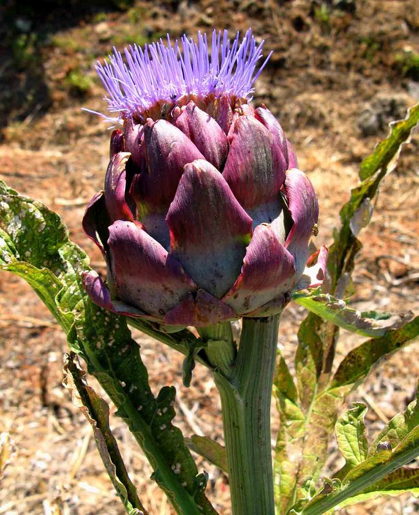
longest side of the purple flower filaments (cm)	8
distance the green leaf located at (350, 315) to the purple flower filaments located at (180, 71) (cm)	14
gripper opening for the artichoke (cm)	9
